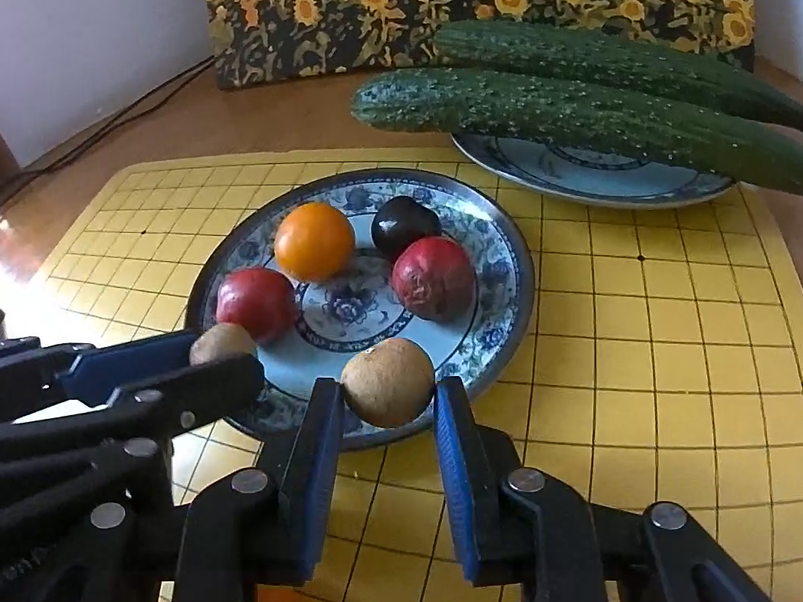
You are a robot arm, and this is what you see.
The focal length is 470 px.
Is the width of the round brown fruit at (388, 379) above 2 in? No.
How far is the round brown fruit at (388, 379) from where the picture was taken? 4.4 in.
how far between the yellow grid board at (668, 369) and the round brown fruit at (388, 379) 4.6 in.
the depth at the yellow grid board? 6.2 in.
